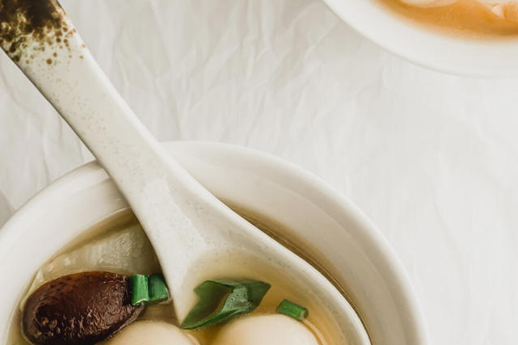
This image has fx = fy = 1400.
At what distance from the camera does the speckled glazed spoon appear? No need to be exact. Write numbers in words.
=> thirty-eight centimetres
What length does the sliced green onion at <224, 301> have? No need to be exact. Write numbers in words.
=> three centimetres
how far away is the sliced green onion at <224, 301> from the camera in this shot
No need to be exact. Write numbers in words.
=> forty-one centimetres
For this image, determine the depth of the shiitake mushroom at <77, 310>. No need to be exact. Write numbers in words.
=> thirty-nine centimetres
